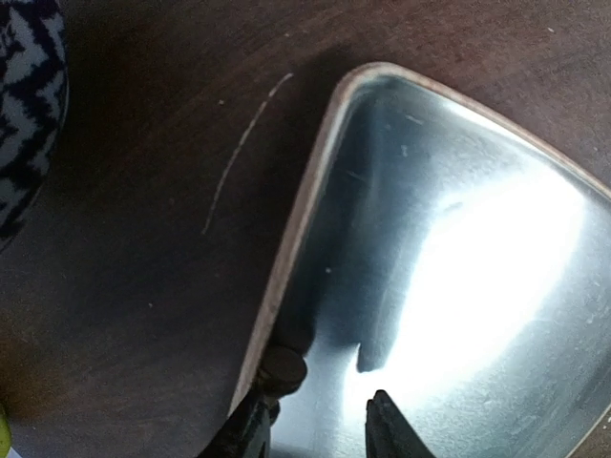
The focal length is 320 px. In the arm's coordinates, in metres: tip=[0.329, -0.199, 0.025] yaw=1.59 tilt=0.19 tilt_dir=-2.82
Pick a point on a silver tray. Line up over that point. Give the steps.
Silver tray: pixel (440, 279)
Going straight down, the gripper lands at: (320, 375)
Offset right in the image: about 0.038 m
Offset up in the image: about 0.038 m
Image right, in the arm's axes = (cos(yaw), sin(yaw)) = (cos(1.59), sin(1.59)) = (-0.019, 1.000)
Image up, in the arm's axes = (-sin(yaw), cos(yaw)) = (-1.000, -0.019)
Move = offset right * image right + offset up * image up = 0.038 * (-0.019, 1.000) + 0.038 * (-1.000, -0.019) = (-0.039, 0.037) m
Goal = tip + move = (0.329, -0.199) + (-0.039, 0.037) = (0.290, -0.162) m
Length of the move = sqrt((-0.039)^2 + 0.037^2) = 0.054 m
Lined up already (within 0.02 m)? 0.054 >= 0.02, so no
